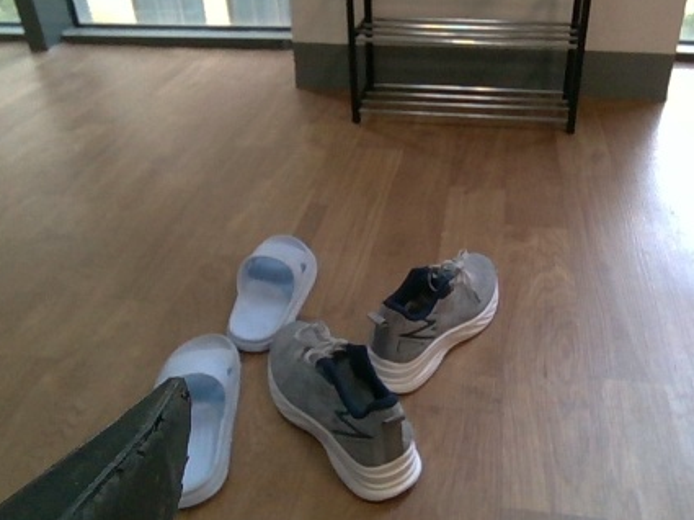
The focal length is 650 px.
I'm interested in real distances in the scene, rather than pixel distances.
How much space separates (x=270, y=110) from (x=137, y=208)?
1.685ft

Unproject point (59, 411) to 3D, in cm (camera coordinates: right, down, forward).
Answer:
(-34.0, 18.0, 80.7)

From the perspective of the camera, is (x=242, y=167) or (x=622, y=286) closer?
(x=622, y=286)

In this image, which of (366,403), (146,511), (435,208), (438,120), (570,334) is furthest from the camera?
(438,120)

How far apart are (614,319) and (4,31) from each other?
2.25 metres

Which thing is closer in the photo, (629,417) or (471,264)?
(629,417)

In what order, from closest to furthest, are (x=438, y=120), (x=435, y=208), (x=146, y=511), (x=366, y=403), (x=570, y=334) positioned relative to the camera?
(x=146, y=511)
(x=366, y=403)
(x=570, y=334)
(x=435, y=208)
(x=438, y=120)

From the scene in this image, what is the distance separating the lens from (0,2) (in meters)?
2.31

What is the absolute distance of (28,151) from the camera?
145.8 cm

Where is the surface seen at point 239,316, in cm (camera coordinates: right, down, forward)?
(-14.1, 7.5, 88.4)

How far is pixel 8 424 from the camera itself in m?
0.80

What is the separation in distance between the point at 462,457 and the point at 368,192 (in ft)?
2.12

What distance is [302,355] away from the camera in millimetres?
764

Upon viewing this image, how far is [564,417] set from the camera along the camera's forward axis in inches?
29.30

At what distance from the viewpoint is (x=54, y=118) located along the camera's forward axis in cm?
161.1

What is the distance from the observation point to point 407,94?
1.62 metres

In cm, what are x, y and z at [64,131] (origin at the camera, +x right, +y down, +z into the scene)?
(-64.1, -29.3, 154.1)

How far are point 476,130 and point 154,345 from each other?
903mm

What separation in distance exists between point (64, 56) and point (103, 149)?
2.569 ft

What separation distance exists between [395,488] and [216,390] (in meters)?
0.25

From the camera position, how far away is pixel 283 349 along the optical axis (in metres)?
0.79

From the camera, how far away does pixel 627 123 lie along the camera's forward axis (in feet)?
4.82

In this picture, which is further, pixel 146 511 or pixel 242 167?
pixel 242 167
